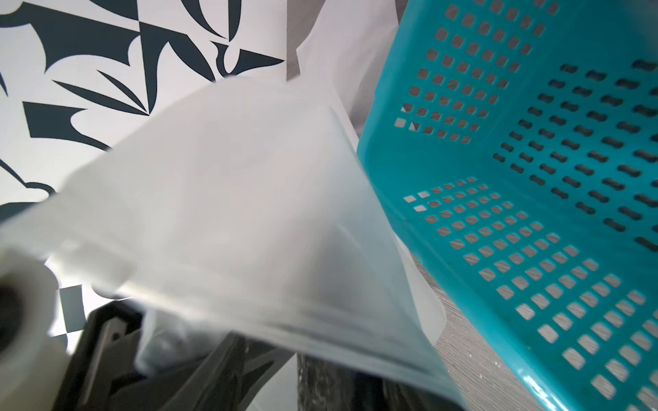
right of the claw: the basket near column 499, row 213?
Yes

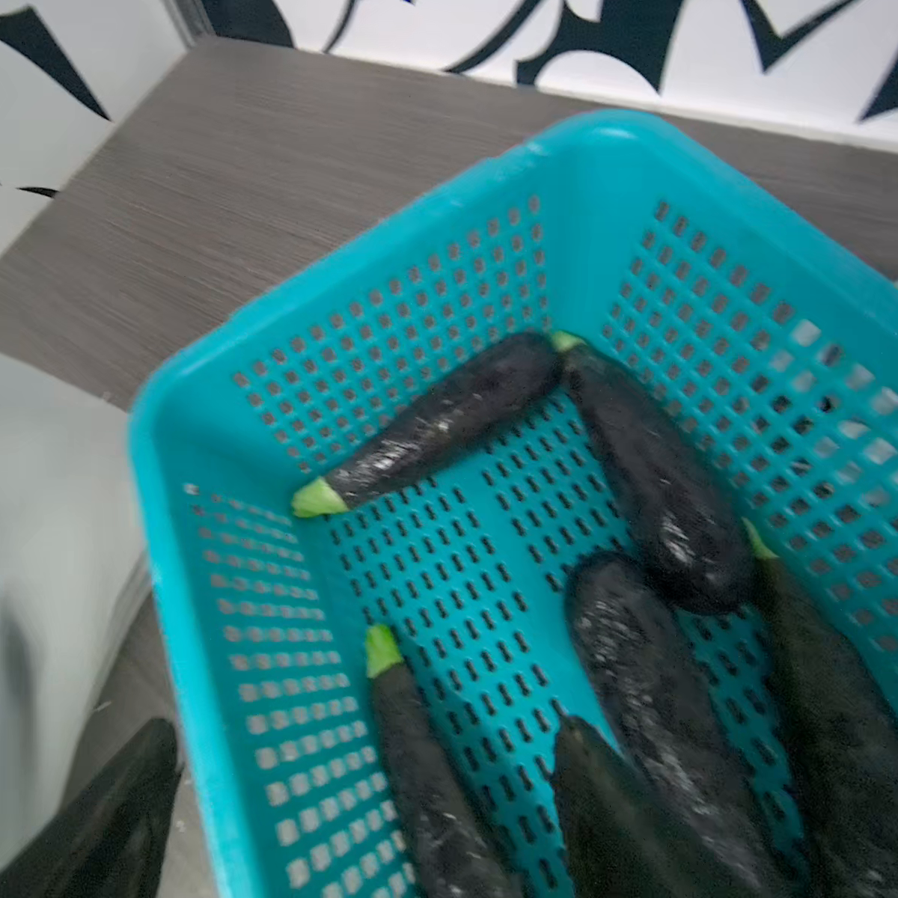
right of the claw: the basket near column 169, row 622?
No

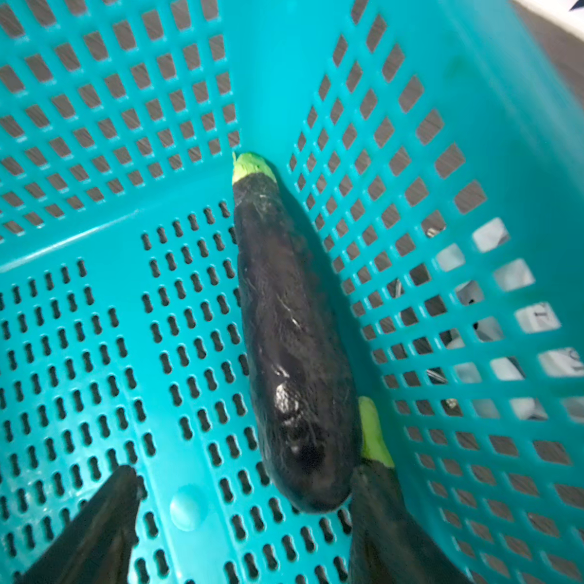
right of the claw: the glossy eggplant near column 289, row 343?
Yes

